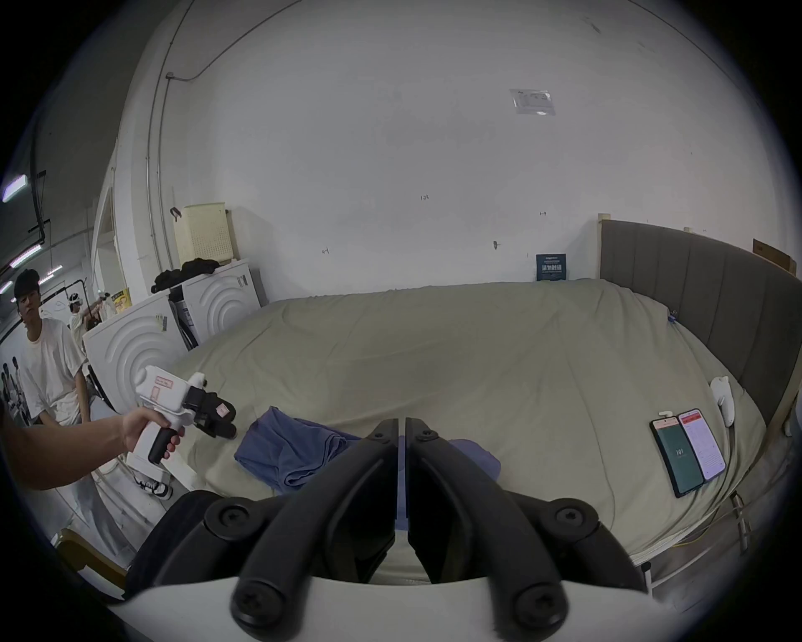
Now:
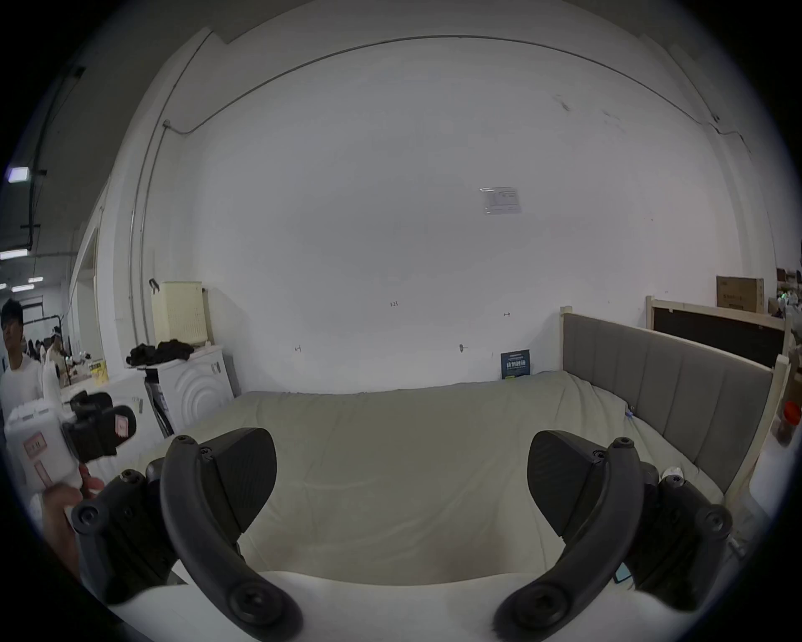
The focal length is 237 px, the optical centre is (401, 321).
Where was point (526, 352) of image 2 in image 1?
[563, 257]
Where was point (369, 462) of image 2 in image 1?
[397, 340]
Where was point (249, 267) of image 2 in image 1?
[272, 179]
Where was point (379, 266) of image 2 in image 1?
[407, 161]
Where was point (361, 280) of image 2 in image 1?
[389, 176]
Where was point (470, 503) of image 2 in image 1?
[508, 379]
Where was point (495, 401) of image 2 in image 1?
[531, 295]
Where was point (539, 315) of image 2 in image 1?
[576, 219]
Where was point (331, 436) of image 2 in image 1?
[357, 323]
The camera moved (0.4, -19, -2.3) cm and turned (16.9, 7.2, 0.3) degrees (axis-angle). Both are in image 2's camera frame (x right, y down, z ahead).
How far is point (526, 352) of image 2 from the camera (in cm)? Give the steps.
Same point in image 1: (563, 257)
Lens distortion: too large to triangulate
Depth by eye ≈ 123.0 cm
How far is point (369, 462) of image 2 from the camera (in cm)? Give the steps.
Same point in image 1: (397, 340)
Lens distortion: too large to triangulate
Depth by eye ≈ 66.7 cm
